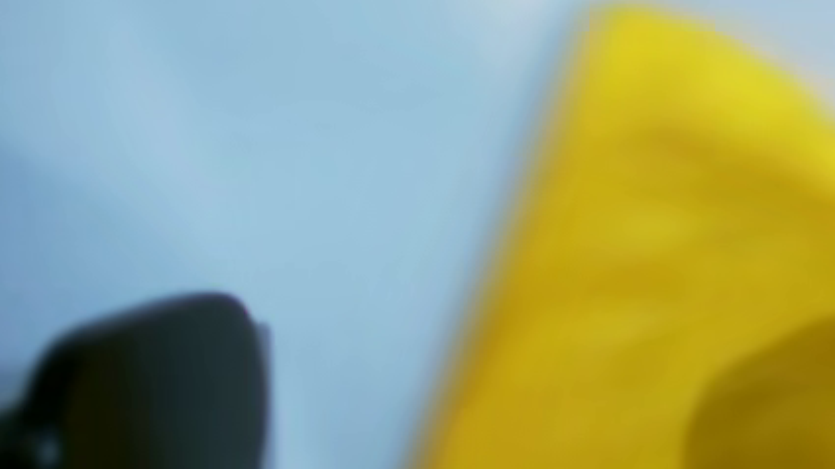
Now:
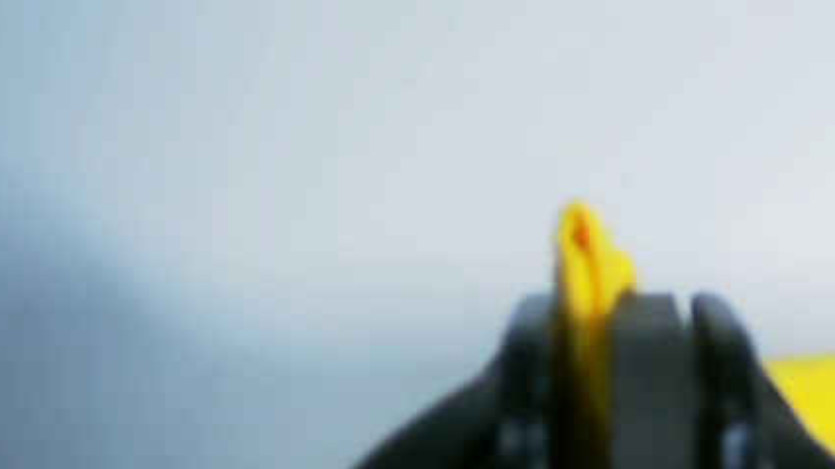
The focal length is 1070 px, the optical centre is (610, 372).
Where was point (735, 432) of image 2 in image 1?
on the gripper
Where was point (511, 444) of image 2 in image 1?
on the gripper
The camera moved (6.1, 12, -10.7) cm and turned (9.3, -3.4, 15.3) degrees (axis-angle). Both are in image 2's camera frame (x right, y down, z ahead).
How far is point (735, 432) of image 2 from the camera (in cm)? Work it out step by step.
Match in image 1: it moves with the camera, so can't triangulate
Estimated depth ≈ 9.4 cm
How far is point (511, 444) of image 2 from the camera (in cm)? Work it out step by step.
Match in image 1: it moves with the camera, so can't triangulate
Estimated depth ≈ 9.3 cm
